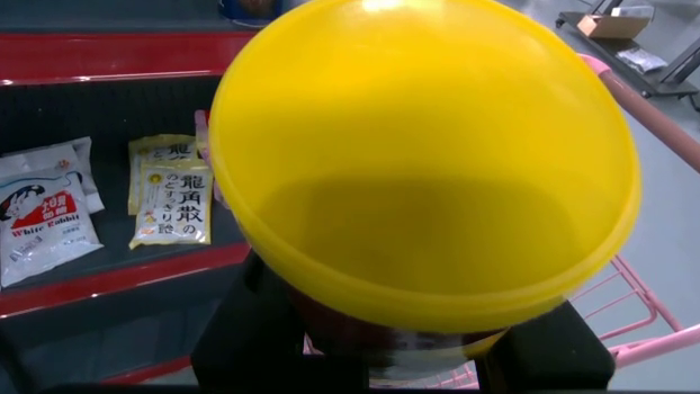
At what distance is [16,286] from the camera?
56.6 centimetres

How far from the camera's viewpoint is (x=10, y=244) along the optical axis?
57.3 cm

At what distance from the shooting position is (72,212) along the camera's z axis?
612 millimetres

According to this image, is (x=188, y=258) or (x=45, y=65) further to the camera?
(x=188, y=258)

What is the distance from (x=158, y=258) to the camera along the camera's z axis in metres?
0.632

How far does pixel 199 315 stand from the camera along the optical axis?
37.19 inches

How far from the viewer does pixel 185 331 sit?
3.022 feet

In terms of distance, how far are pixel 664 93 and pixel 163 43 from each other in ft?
9.984

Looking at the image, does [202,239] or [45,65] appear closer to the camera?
[45,65]

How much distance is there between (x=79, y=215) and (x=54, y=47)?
40.2cm

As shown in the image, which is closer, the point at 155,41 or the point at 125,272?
the point at 155,41

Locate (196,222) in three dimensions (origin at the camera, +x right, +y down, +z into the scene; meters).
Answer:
(-0.278, 0.046, 0.664)

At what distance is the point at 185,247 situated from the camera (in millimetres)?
647

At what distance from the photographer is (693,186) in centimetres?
204.5

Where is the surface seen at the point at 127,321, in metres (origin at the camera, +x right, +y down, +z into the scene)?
(-0.552, 0.309, 0.909)

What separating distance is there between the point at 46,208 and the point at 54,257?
8.3 cm

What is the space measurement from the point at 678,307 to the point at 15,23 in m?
2.119

